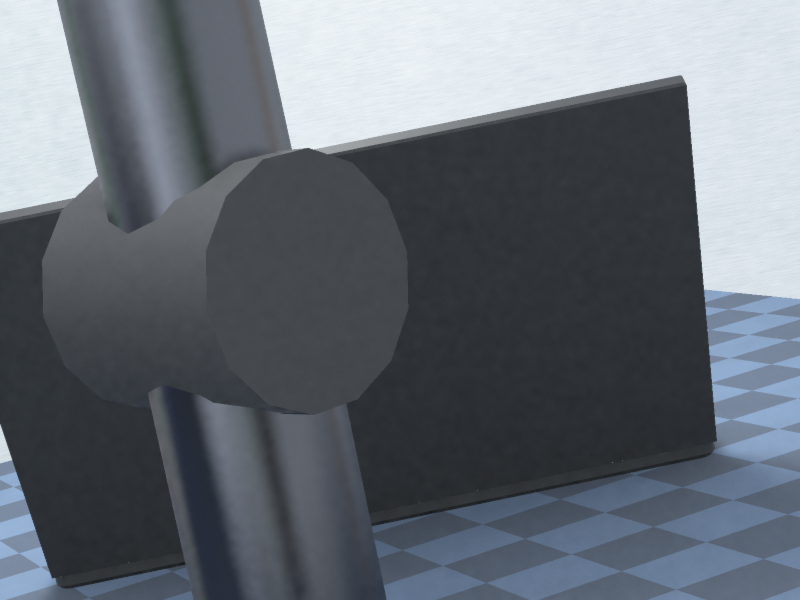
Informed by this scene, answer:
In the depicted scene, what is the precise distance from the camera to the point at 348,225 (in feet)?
2.034

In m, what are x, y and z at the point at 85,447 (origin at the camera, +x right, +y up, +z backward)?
(-0.136, -0.064, -0.939)

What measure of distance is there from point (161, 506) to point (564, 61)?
2.438 m

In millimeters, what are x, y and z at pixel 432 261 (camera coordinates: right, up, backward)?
(14, 16, -908)

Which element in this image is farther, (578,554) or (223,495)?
(578,554)

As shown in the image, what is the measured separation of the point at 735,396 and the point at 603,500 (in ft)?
0.561

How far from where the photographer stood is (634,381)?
959mm

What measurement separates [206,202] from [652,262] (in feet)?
1.198

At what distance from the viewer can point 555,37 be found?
3.325 meters

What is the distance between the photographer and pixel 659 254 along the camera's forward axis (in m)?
0.922

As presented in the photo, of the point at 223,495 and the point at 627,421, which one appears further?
the point at 627,421

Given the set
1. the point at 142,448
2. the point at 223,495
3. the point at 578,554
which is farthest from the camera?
the point at 142,448

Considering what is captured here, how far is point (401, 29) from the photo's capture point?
10.906 ft

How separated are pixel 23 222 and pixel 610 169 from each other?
9.47 inches

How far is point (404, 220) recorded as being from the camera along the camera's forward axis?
0.894 meters

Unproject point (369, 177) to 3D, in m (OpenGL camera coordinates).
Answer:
(-0.012, 0.050, -0.880)

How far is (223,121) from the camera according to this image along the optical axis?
60.7 cm

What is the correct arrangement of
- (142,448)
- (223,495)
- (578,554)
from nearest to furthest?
1. (223,495)
2. (578,554)
3. (142,448)

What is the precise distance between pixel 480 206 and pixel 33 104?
8.319ft

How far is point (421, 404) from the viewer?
950 millimetres

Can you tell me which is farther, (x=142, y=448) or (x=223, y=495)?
(x=142, y=448)

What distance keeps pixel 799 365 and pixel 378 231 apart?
0.556 meters

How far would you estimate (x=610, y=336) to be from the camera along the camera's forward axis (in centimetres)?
94.3
